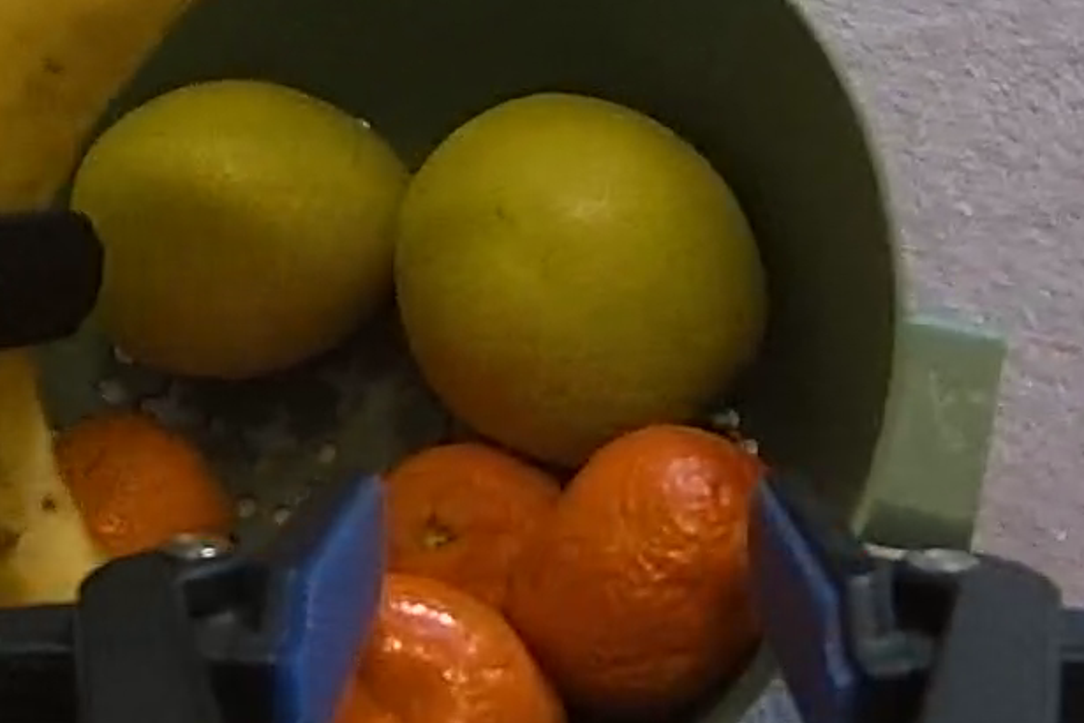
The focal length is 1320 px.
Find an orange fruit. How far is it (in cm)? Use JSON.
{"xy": [633, 602], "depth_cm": 17.1}
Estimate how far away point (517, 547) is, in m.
0.206
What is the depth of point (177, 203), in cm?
23.5
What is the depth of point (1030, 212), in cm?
26.1
